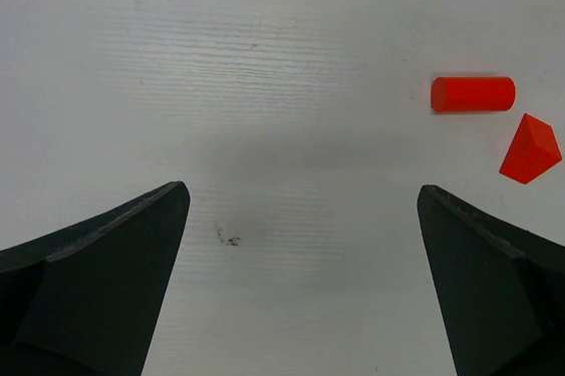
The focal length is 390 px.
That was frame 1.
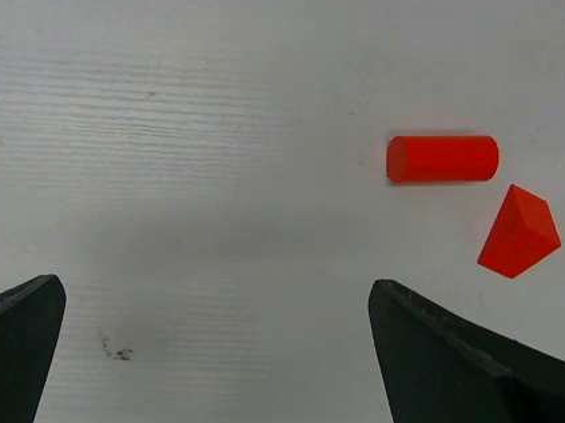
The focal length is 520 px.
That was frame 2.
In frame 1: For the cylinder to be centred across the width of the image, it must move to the left.
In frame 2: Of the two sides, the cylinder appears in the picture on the right.
